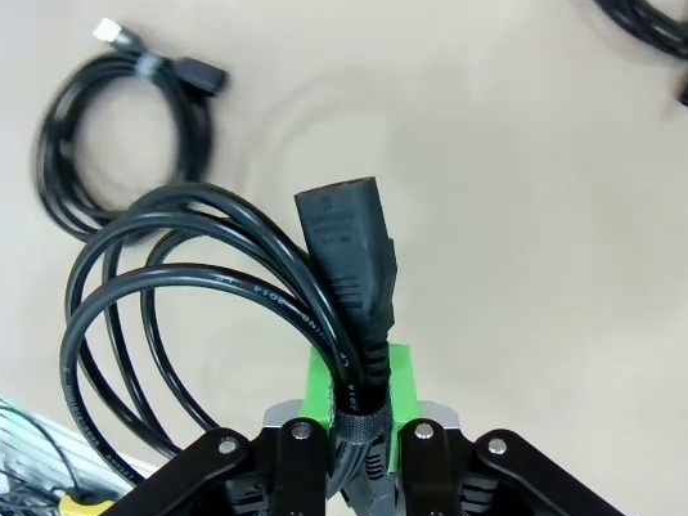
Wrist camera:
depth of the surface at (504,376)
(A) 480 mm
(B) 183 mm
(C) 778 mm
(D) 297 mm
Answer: D
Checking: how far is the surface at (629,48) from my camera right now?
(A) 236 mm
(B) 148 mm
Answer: A
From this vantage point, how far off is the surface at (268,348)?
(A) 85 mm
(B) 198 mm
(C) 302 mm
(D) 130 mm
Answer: C
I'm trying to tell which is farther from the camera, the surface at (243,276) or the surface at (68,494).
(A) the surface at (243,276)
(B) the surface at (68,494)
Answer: B
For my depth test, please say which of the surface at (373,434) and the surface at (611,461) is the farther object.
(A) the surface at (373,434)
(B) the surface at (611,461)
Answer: B
